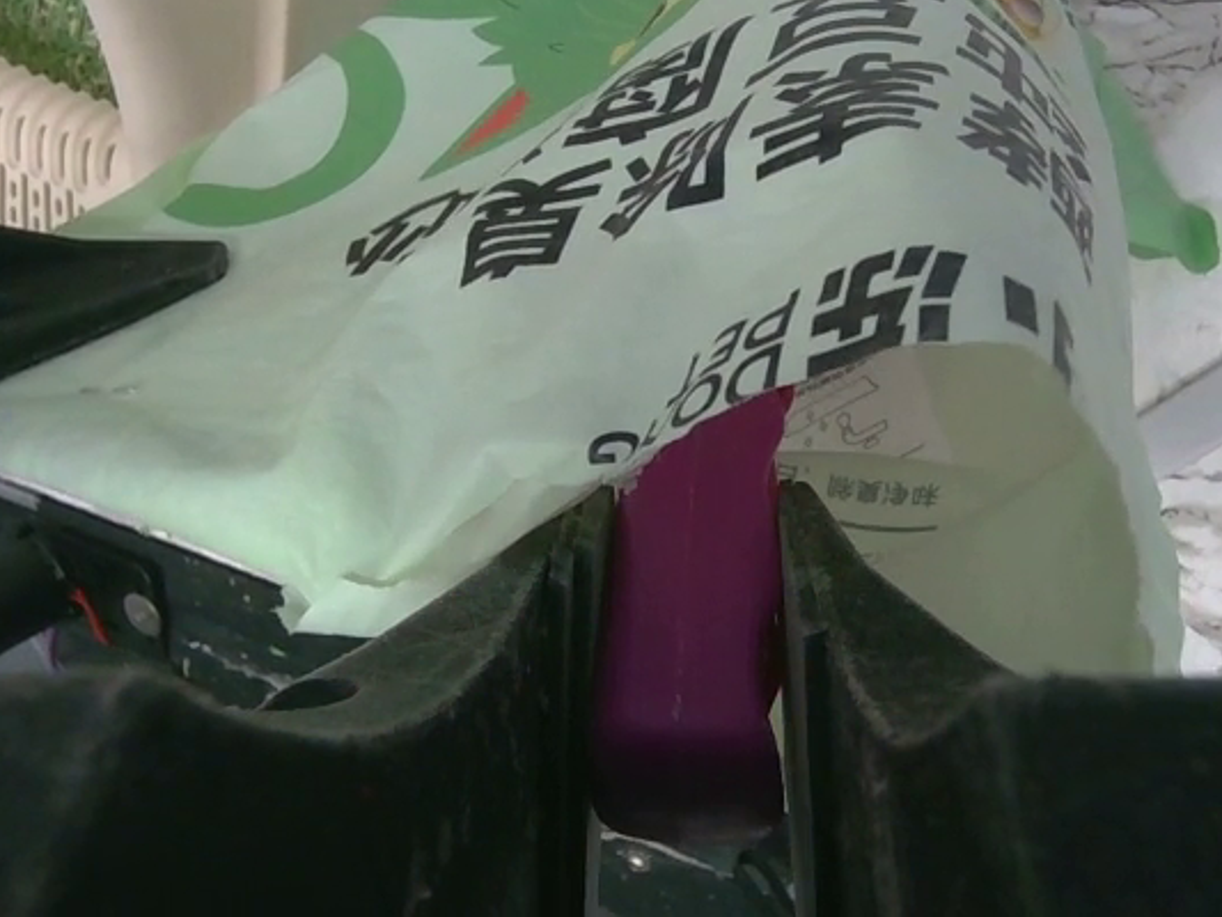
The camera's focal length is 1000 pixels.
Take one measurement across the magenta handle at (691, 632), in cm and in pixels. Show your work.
Real size ≈ 5.4 cm
Opposite edges: (685, 851), (697, 427)
Apparent size = √((697 − 685)² + (851 − 427)²) = 424 px
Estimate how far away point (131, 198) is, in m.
0.219
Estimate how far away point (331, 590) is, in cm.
13.9
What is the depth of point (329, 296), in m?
0.185
